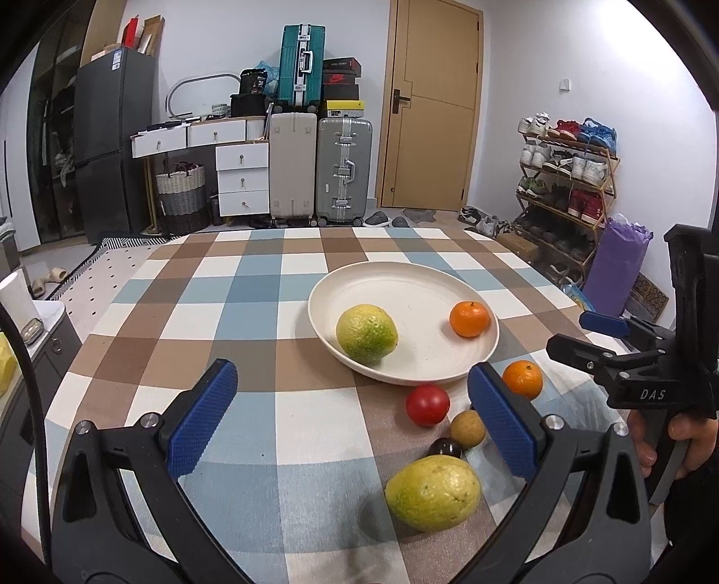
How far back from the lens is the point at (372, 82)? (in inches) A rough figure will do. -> 82 in.
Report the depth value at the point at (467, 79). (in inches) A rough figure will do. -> 84 in.
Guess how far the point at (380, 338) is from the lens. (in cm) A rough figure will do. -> 26 cm.
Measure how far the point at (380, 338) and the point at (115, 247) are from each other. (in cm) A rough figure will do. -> 258 cm.
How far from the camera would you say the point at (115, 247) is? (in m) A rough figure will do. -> 1.73 m.
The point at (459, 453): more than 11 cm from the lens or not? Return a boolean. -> True
